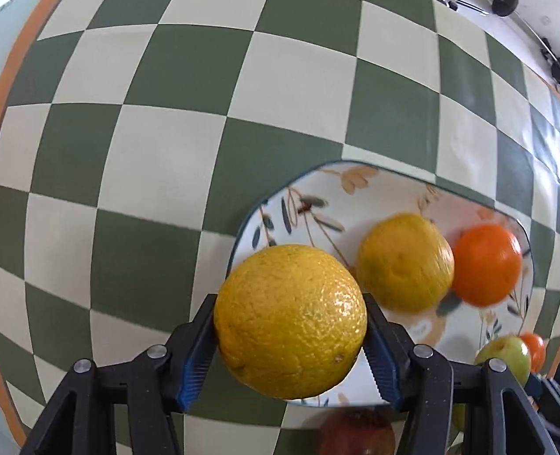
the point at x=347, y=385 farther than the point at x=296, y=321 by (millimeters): 76
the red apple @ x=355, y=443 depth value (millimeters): 135
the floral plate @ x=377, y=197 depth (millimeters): 155
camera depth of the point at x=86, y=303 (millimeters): 154
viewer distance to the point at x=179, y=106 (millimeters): 156
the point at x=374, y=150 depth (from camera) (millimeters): 172
